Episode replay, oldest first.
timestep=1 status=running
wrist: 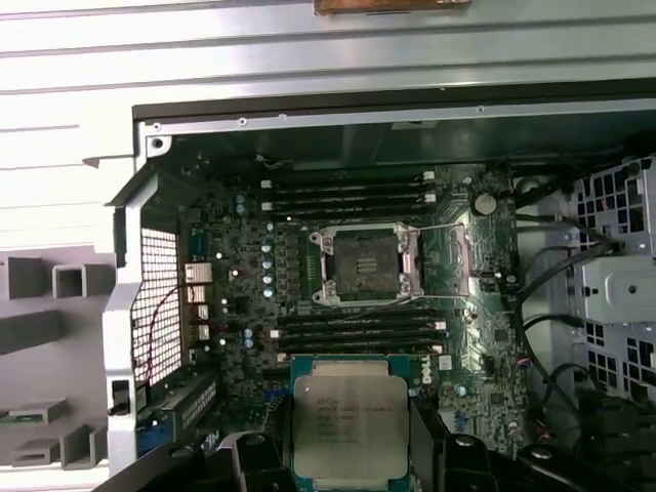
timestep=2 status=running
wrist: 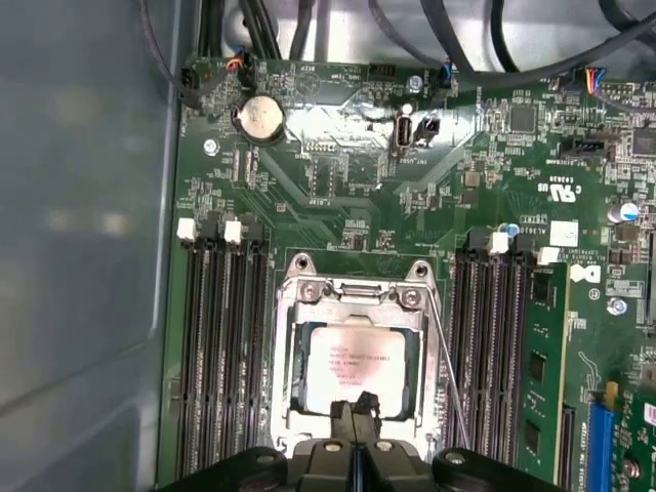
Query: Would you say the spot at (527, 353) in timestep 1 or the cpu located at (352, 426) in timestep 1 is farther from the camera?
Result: The spot at (527, 353) in timestep 1
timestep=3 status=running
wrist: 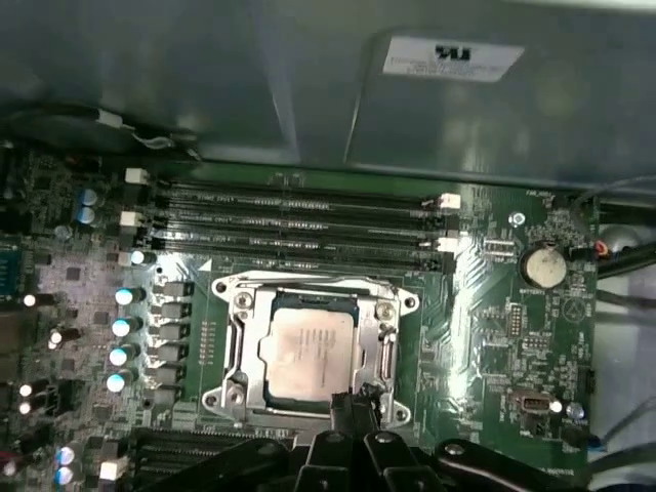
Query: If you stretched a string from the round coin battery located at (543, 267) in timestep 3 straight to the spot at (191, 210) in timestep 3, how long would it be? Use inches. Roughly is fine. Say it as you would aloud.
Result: Seven inches
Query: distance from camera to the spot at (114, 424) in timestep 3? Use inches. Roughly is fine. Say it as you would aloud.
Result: Eight inches
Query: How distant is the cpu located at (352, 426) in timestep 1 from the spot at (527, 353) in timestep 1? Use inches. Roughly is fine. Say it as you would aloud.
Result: Eleven inches
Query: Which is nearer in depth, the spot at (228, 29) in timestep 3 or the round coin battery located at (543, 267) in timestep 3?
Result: The spot at (228, 29) in timestep 3
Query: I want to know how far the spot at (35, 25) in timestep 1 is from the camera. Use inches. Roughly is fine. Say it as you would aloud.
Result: Sixteen inches
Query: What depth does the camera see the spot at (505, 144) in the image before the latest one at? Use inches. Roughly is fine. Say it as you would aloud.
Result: Eight inches
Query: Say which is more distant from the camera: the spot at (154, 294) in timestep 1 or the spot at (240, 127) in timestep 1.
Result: The spot at (154, 294) in timestep 1
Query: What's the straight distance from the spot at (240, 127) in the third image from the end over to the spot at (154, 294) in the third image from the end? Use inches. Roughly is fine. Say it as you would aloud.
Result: Five inches
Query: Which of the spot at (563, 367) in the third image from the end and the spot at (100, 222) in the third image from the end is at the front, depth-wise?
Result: The spot at (100, 222) in the third image from the end
